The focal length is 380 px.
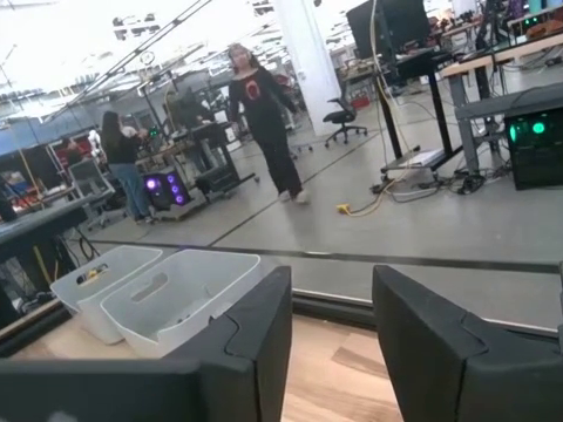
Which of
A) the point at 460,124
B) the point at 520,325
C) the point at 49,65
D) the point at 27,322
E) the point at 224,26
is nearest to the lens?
the point at 520,325

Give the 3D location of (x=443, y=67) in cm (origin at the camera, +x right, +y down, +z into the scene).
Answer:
(116.3, -102.8, 267.1)

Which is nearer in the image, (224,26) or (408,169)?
(408,169)

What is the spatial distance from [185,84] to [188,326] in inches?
210.40

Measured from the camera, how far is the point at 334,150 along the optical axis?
5.03 meters

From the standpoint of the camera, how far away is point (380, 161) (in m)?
3.95

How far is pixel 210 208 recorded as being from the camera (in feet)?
15.33

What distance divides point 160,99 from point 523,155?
4.43 meters

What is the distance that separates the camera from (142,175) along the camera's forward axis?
476.0 centimetres

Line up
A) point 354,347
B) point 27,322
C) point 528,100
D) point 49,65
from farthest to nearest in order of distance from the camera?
point 49,65
point 528,100
point 27,322
point 354,347

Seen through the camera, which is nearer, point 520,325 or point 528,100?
point 520,325

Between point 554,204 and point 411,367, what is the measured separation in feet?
8.15

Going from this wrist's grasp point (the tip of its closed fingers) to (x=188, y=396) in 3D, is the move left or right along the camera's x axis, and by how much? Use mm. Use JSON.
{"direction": "left", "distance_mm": 24}

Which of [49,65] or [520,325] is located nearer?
[520,325]

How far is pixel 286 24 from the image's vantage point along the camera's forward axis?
5.06 metres

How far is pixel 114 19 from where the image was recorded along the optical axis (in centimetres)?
500.9

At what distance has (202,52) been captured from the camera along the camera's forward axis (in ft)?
17.34

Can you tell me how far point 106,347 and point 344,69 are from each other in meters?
5.10

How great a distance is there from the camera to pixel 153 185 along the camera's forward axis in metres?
4.70

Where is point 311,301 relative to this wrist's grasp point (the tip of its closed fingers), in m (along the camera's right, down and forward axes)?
(0.021, 0.088, 0.336)

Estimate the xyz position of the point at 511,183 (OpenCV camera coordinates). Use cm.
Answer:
(155.1, -18.6, 248.8)

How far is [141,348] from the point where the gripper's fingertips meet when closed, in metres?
0.41

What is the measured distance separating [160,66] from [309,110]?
2112mm

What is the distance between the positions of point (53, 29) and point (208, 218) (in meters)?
3.07

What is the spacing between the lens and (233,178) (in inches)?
189.94

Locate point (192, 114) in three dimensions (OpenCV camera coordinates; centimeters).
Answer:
(-111.6, -122.5, 486.1)

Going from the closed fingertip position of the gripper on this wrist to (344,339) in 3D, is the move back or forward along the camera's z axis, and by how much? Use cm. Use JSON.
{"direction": "forward", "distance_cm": 27.1}
